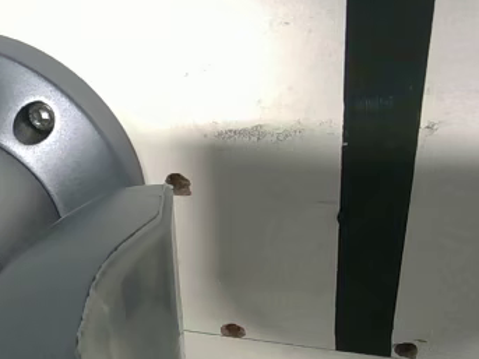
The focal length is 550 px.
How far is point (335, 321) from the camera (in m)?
0.20
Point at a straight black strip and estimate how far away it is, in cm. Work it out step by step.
Position in the image: (380, 115)
Edges: (344, 122), (418, 131)
Size in the image = sqrt((418 - 344)^2 + (131 - 122)^2) = 75 px
Physical size ≈ 2.0 cm
Depth = focal length * physical size / size in the image = 550 * 2.0 / 75 = 14.7 cm
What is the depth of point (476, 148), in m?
0.15
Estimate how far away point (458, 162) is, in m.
0.15
